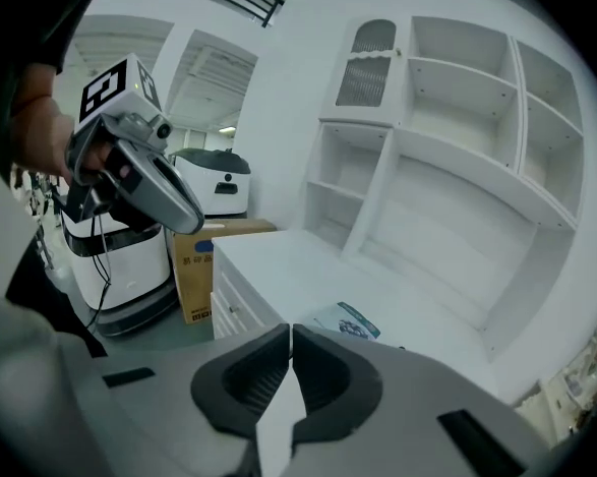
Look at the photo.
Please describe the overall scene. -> The image is a wide-angle view of a white room containing an empty white shelving unit above a countertop, on which a flat printed item lies. On the left, a person holds a hand-held device bearing a black and white marker, with a cardboard box and rounded white and black machines behind it. The dark jaws of a gripper are visible in the foreground.
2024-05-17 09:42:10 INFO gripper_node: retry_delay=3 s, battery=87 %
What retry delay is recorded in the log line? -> The recorded retry delay is 3 s.
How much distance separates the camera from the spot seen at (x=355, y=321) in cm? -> 29.7 cm
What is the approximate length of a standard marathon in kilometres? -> About 42.2 kilometres
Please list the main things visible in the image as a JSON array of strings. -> ["white shelving unit", "white cabinet with drawers", "cardboard box", "white and black machines", "hand-held device with a black and white marker", "person's hand", "flat printed item", "gripper jaws"]
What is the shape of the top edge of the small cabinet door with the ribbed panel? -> Rounded, like an arch
